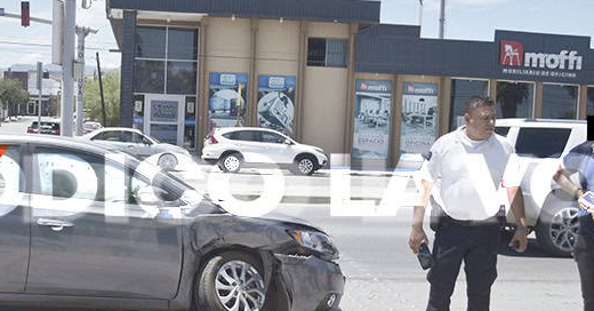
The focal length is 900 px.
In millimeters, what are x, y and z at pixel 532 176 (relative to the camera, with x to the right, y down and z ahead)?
(3062, 281, 12121)

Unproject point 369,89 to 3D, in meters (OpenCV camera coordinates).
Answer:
(2.71, -2.47, 34.55)

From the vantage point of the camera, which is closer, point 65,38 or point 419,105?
point 65,38

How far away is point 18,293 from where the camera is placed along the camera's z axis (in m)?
6.26

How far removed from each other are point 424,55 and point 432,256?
29075 mm

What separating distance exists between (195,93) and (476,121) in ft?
91.5

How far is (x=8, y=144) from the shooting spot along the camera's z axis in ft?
21.3

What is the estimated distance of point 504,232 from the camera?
12760 mm

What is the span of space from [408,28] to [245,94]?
729 inches

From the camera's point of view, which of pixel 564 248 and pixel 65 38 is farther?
pixel 65 38

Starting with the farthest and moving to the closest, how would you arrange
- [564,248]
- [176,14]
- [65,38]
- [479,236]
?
[176,14]
[65,38]
[564,248]
[479,236]

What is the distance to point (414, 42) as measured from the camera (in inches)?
1353

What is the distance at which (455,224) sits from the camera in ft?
18.8

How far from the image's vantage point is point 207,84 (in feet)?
108

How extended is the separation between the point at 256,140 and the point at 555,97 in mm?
15135

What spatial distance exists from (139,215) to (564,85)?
107ft

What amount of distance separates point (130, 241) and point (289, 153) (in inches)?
828

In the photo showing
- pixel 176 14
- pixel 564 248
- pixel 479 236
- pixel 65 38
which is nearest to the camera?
pixel 479 236

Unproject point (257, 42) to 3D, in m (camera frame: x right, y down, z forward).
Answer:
(-1.47, -4.15, 33.46)

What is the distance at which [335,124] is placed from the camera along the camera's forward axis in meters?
34.3

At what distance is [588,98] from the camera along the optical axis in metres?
37.4

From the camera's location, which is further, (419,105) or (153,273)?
(419,105)

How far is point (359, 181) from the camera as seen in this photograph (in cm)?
2544
